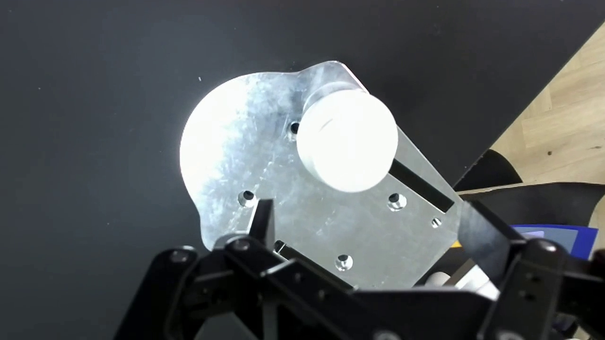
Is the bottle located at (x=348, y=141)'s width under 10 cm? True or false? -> True
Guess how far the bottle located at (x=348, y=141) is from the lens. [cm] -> 16.7 cm
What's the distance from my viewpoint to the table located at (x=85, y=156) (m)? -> 0.298 m
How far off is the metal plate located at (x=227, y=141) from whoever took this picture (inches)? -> 10.6 in
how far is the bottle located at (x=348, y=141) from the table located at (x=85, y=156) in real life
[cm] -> 24.6 cm
